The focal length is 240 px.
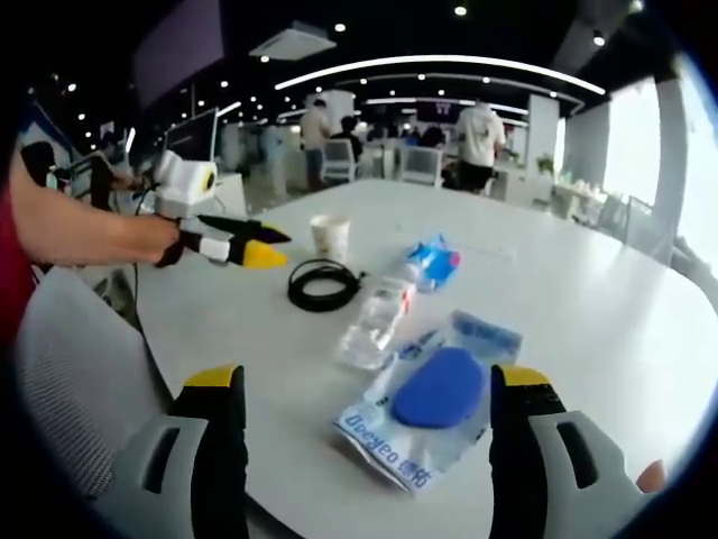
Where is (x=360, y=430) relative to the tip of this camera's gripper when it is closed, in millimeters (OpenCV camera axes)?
(-14, 82, 36)

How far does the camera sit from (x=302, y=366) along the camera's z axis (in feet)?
0.799

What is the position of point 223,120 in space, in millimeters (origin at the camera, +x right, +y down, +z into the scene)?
(-3186, -3277, 3986)

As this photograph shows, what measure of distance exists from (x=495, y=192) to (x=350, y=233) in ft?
9.290

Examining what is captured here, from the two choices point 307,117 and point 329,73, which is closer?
point 307,117

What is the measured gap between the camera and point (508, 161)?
4301 mm

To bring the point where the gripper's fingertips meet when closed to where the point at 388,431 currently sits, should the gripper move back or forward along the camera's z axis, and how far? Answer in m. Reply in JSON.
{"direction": "forward", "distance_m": 0.040}

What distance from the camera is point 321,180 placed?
3038 mm

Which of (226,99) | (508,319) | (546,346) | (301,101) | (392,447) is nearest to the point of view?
(392,447)

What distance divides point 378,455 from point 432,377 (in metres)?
0.100

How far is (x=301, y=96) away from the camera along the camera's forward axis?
14.577ft

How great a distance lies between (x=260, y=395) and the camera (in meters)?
0.204

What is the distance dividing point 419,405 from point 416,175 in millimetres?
2573

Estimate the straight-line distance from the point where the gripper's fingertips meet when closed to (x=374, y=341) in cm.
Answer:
12.1

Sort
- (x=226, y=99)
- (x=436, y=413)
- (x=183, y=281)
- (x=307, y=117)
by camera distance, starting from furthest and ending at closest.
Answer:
(x=226, y=99), (x=307, y=117), (x=183, y=281), (x=436, y=413)

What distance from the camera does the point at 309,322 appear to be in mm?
306

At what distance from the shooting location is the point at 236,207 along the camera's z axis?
1.877 meters

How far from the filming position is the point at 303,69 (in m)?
3.591

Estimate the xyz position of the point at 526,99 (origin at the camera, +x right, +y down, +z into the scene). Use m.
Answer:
(3.612, -3.677, 3.374)

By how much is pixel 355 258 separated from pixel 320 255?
71 millimetres

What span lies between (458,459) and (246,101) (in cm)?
619.1

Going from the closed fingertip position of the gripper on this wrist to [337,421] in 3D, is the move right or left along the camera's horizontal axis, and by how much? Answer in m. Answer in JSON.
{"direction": "left", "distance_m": 0.034}

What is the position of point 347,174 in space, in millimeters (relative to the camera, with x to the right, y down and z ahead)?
(-210, -1131, 2833)

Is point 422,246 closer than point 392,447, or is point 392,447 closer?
point 392,447

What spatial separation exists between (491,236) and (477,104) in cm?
239.8

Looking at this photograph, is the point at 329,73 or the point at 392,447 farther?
the point at 329,73

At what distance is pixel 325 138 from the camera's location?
3218 millimetres
